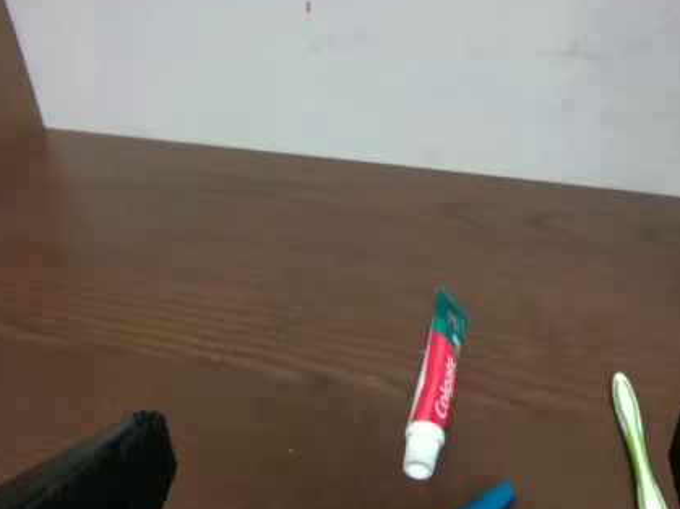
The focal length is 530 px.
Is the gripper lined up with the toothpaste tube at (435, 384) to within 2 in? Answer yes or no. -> no
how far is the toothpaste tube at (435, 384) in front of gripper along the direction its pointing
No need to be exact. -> 7 in
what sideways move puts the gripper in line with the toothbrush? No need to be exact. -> right by 5 in
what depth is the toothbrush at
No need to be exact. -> 12 in
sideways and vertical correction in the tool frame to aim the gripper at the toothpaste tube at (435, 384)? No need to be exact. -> right by 1 in, down by 5 in
